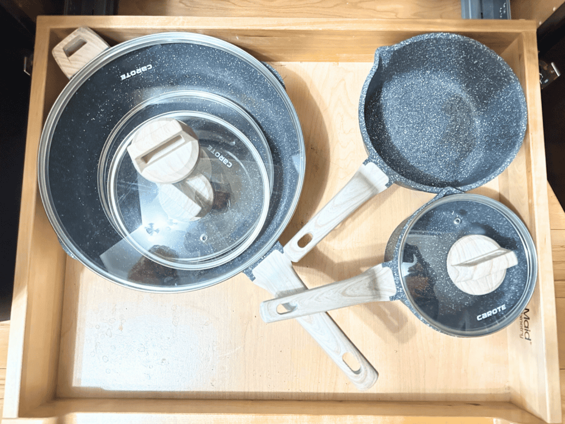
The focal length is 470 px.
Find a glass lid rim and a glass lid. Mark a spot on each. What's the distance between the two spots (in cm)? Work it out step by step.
Glass lid rim: pixel (106, 61), depth ~ 53.0 cm
Glass lid: pixel (187, 190), depth ~ 50.3 cm
Gap in the image plane ~ 17.7 cm
Depth gap = 53.0 - 50.3 = 2.7 cm
Straight-line distance = sqrt(gap in the image plane**2 + depth gap**2) = sqrt(17.7**2 + 2.7**2) = 17.9 cm
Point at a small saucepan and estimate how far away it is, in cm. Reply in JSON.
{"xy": [440, 269], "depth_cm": 53.0}
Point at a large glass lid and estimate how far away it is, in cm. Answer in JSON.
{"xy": [160, 95], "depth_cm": 56.6}
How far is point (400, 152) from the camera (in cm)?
57.6
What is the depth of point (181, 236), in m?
0.527
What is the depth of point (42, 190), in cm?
51.3
